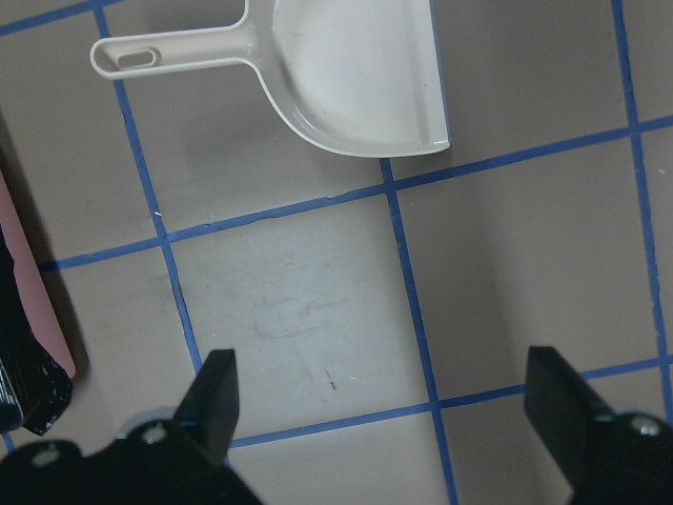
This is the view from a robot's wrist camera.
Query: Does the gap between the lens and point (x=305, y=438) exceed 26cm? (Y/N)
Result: Y
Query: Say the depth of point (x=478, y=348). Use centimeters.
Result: about 49.5cm
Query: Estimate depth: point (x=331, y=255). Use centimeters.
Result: about 49.4cm
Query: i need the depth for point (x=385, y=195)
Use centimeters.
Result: about 48.7cm
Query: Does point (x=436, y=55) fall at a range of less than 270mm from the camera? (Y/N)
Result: N
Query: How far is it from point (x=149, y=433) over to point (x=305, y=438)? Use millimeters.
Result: about 441mm
